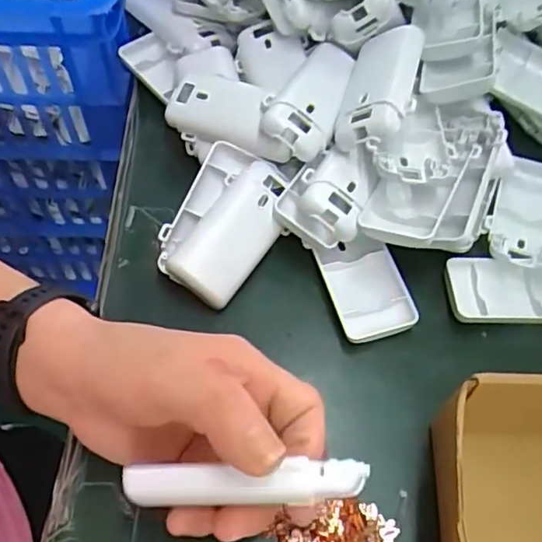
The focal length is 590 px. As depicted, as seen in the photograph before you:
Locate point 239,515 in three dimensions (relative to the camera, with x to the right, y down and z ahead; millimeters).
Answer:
(-13, 103, 250)

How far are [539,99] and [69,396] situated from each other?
1.178 feet

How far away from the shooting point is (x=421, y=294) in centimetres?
37.1

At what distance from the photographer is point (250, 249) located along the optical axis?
35.9cm

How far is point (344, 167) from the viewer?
1.172 feet

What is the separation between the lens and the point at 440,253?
1.229 feet

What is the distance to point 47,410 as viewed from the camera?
27.7cm

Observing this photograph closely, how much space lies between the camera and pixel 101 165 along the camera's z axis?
1.775ft

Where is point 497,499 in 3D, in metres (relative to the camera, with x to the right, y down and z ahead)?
(0.116, 0.117, 0.304)

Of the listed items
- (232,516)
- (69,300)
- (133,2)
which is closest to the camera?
(232,516)

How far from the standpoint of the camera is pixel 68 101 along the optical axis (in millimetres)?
474

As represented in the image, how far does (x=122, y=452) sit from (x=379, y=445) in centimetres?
13.7

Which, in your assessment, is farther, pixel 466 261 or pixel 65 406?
pixel 466 261

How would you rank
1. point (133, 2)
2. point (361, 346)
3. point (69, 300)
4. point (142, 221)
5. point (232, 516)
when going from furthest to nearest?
point (133, 2), point (142, 221), point (361, 346), point (69, 300), point (232, 516)

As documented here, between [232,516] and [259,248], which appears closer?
[232,516]

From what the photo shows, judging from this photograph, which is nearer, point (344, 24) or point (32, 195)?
point (344, 24)

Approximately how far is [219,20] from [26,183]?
0.258 metres

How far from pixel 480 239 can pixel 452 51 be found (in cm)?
12.1

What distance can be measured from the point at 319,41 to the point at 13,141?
0.954ft

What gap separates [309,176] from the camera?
358mm

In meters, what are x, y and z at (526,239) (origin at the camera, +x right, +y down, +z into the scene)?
(0.166, -0.021, 0.386)

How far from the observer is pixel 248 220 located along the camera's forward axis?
36.0 cm

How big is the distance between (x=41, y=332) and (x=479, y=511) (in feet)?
0.752
